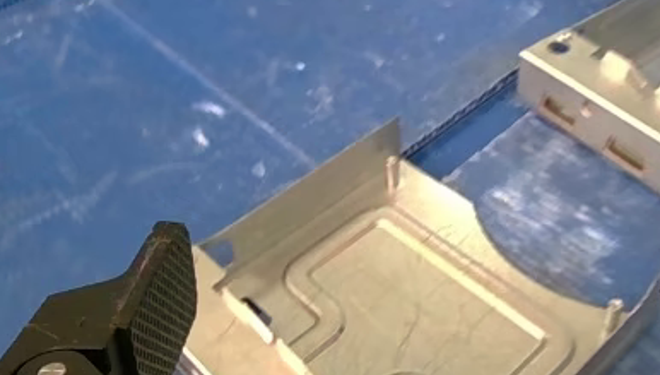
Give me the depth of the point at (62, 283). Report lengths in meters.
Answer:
0.263 meters.
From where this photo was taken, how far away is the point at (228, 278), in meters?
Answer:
0.247 meters.
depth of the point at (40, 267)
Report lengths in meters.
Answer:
0.269 meters.
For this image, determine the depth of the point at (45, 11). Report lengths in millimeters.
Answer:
387 millimeters.
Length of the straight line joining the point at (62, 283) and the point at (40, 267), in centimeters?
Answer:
1.3 centimeters.
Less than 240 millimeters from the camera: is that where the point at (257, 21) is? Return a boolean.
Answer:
False
